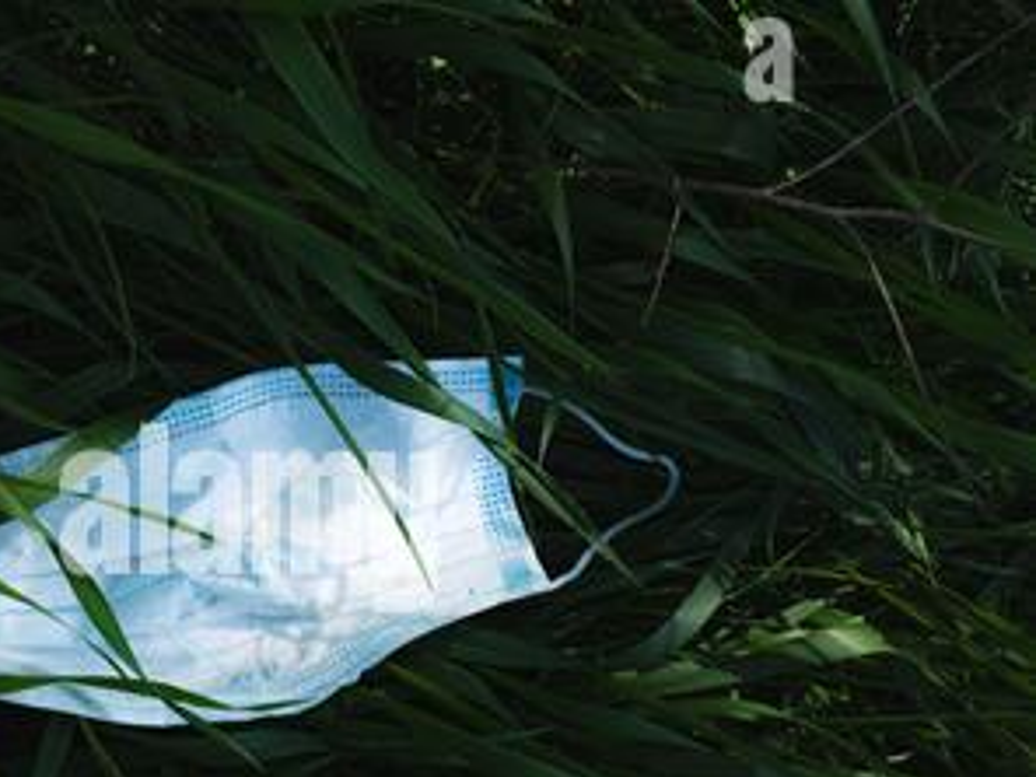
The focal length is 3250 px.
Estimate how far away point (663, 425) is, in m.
0.965
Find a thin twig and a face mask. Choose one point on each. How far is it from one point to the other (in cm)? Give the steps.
Thin twig: at (792, 201), depth ≈ 95.8 cm
Face mask: at (257, 544), depth ≈ 96.3 cm
Offset across the image ≈ 18.8 cm
Depth offset = 96.3 - 95.8 = 0.5 cm
Straight-line distance = √(offset across the image² + depth offset²) = √(18.8² + 0.5²) = 18.8 cm
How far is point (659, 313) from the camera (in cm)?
96.5
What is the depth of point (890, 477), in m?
0.987
